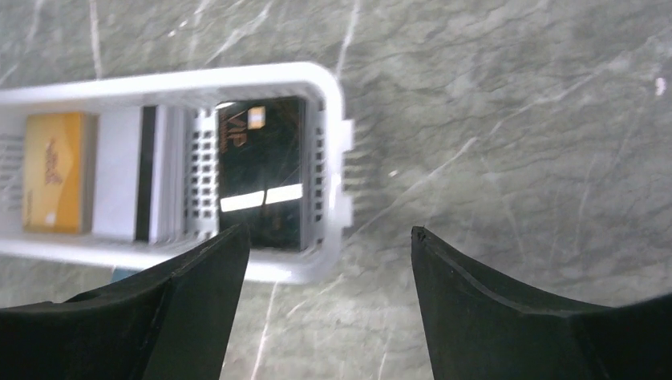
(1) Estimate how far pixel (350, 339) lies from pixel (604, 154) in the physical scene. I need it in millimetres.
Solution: 165
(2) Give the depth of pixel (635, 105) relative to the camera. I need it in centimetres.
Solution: 16.0
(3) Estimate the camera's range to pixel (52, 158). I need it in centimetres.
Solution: 25.1
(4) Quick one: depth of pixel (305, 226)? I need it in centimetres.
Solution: 18.9
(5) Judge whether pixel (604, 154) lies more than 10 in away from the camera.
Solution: no
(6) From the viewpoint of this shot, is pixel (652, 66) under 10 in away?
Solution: yes
